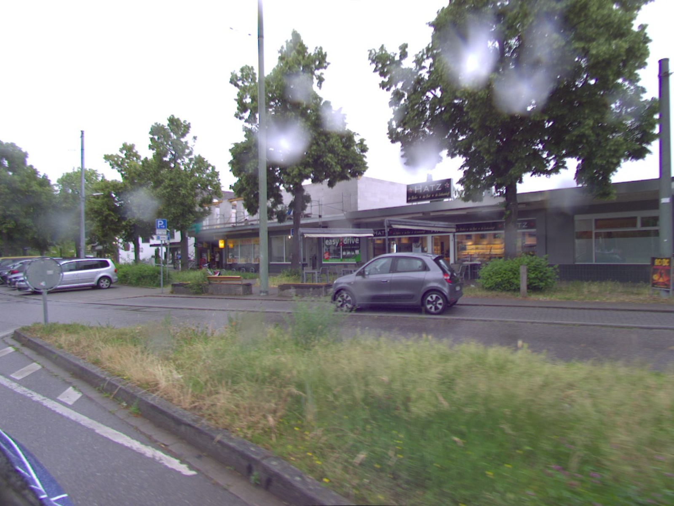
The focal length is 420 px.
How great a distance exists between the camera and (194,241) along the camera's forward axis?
42215 millimetres

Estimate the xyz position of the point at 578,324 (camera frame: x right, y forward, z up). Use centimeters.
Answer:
(496, 842, -142)

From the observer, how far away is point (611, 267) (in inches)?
670

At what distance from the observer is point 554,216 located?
18.6 meters

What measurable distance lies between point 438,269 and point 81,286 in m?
19.9

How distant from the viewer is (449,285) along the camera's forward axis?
406 inches

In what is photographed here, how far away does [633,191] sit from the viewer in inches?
601

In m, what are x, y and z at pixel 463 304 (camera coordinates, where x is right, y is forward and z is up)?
(3.56, 11.66, -1.41)

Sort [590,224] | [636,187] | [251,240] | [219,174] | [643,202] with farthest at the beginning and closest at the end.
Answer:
[251,240], [219,174], [590,224], [643,202], [636,187]

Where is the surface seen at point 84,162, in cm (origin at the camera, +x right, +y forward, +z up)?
(-1906, 3278, 666)

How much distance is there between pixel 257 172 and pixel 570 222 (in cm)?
1433

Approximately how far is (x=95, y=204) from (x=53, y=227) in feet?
66.6

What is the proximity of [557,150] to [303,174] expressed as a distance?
1077 cm

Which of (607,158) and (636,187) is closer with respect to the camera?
(607,158)

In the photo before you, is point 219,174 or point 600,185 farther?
point 219,174

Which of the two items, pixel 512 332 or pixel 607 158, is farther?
pixel 512 332

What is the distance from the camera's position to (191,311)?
13.6m

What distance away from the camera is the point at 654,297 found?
11315 mm

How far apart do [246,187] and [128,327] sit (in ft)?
45.1

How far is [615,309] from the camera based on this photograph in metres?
9.77

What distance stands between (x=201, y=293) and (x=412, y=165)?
10.1 meters

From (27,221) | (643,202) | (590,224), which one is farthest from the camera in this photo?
(27,221)

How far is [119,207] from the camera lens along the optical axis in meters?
36.6
